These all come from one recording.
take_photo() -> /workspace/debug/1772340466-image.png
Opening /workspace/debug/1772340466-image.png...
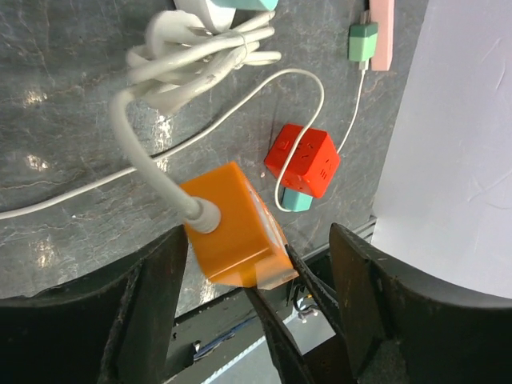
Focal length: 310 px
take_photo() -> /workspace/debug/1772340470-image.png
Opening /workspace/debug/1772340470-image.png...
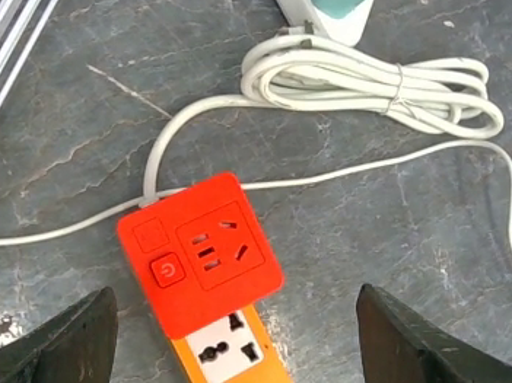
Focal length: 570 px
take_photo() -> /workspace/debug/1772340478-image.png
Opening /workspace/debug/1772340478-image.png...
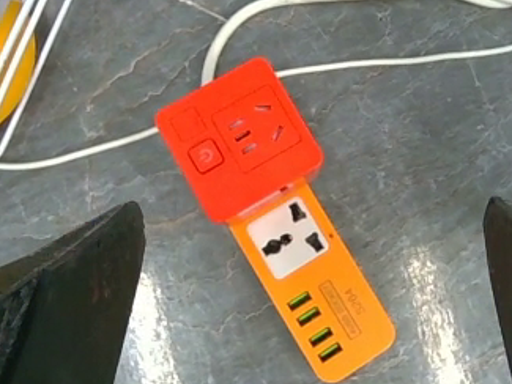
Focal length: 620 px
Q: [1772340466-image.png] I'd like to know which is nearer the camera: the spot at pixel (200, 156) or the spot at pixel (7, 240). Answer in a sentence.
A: Of the spot at pixel (200, 156) and the spot at pixel (7, 240), the lower depth value goes to the spot at pixel (7, 240).
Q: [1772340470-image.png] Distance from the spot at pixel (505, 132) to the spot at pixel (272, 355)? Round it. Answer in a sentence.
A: The spot at pixel (272, 355) and the spot at pixel (505, 132) sit about 24 centimetres from each other.
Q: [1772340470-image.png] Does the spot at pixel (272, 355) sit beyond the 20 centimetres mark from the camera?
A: Yes
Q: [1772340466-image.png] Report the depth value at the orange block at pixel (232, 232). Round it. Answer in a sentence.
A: The range from the camera to the orange block at pixel (232, 232) is 13 centimetres.
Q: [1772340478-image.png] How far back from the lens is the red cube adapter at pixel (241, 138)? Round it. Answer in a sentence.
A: The z-distance from the camera to the red cube adapter at pixel (241, 138) is 28 centimetres.
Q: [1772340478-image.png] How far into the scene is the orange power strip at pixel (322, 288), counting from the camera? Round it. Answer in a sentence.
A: From where the picture was taken, the orange power strip at pixel (322, 288) is about 33 centimetres away.
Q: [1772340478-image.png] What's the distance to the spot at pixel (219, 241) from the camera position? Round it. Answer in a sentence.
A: The camera is separated from the spot at pixel (219, 241) by 37 centimetres.
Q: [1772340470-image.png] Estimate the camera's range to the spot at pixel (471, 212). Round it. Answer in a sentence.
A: From the lens, the spot at pixel (471, 212) is about 40 centimetres away.
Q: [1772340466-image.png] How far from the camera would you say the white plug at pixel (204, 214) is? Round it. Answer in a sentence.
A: The white plug at pixel (204, 214) appears at a camera distance of 12 centimetres.
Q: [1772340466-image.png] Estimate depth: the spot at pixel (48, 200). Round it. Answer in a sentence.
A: From the look of it, the spot at pixel (48, 200) is 20 centimetres from the camera.
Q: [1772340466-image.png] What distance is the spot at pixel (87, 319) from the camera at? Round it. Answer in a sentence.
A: From where the picture was taken, the spot at pixel (87, 319) is about 6 centimetres away.
